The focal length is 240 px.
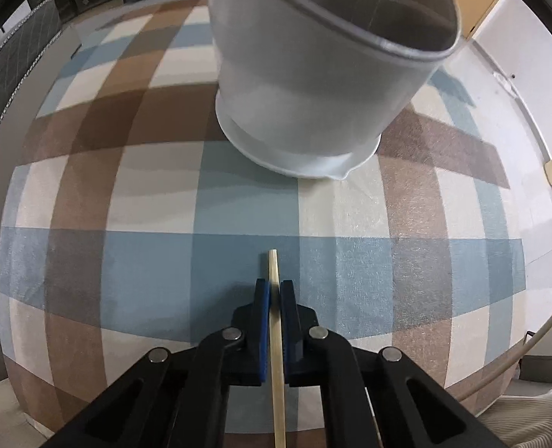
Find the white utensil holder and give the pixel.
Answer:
(311, 85)

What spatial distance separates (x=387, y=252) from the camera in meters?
0.14

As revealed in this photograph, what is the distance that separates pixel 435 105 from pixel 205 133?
24.5cm

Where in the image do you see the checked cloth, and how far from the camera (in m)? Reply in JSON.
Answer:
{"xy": [120, 260], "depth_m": 0.124}

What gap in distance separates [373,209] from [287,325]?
0.340ft

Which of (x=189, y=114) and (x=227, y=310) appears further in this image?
(x=189, y=114)

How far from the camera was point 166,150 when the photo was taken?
146 millimetres

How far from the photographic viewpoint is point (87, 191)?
0.13m

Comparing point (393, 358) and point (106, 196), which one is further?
point (106, 196)

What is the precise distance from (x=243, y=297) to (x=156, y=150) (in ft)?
0.38

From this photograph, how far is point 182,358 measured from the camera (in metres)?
0.07

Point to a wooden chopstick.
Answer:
(276, 352)

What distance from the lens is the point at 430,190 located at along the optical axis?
0.538 ft

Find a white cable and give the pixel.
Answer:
(534, 340)

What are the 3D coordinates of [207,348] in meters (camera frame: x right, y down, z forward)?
(-0.023, 0.041, 0.068)

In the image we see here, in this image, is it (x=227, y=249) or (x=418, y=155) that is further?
(x=418, y=155)

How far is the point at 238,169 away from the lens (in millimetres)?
148

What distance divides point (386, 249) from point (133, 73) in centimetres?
27.1

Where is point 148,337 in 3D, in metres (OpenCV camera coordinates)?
(-0.076, 0.068, 0.115)

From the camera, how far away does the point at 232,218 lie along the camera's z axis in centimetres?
13.9

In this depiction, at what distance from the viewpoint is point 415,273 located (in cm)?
14.4
